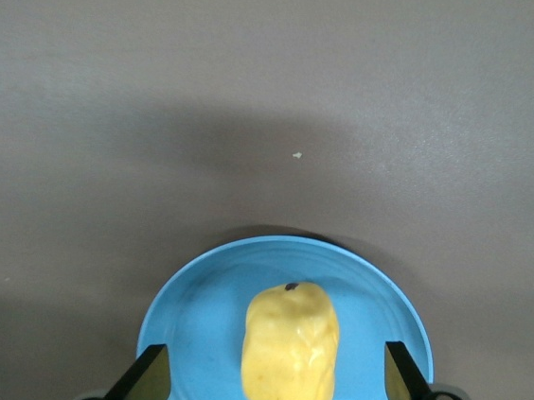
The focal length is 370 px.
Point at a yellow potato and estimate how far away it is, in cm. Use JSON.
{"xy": [291, 352], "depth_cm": 21.4}
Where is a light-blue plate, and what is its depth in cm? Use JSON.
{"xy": [196, 311], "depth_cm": 26.0}
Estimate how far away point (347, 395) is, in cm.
26.5
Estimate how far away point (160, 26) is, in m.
0.23
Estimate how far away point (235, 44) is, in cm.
23.0
